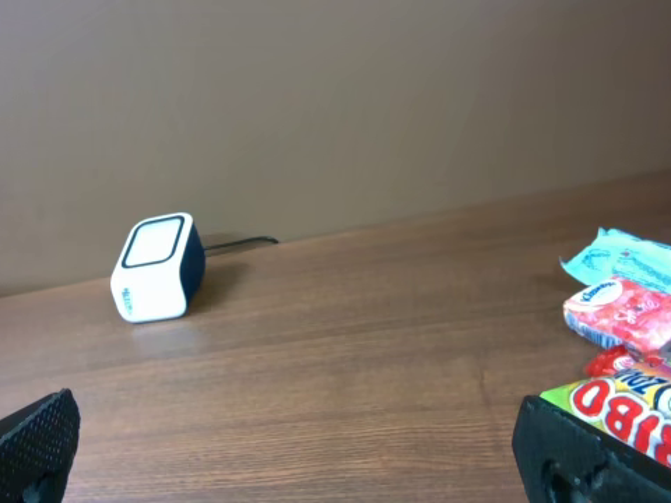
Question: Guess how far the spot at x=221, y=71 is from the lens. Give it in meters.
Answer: 0.541

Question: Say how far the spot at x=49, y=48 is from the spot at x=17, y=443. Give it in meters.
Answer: 0.612

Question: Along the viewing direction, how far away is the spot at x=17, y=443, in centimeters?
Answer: 7.0

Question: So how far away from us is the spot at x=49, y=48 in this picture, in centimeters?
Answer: 52.4

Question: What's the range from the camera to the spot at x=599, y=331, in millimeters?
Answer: 347

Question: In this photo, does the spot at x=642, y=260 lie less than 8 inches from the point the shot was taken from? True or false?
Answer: false

